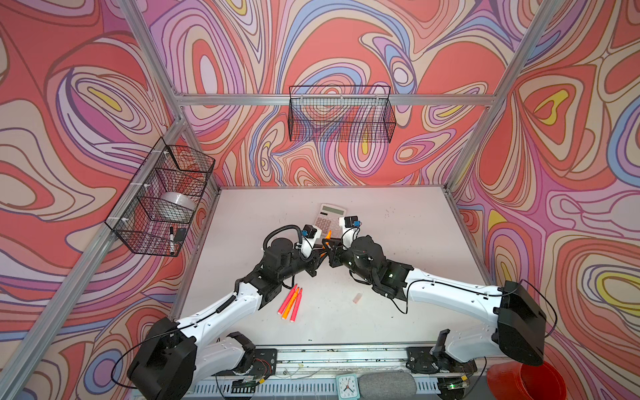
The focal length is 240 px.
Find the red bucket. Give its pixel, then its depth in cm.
(545, 379), 62.4 cm
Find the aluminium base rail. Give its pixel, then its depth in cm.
(312, 372), 73.5 cm
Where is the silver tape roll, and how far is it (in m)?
(173, 207), 0.709 m
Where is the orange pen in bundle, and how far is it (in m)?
(294, 296), 0.869 m
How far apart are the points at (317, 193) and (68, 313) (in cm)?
95.5
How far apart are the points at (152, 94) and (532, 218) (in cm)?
131.2
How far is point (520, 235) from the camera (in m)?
0.829
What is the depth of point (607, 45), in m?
0.582
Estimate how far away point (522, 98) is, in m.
0.837
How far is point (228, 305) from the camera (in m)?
0.508
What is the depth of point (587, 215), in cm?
61.9
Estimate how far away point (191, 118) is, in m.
0.988
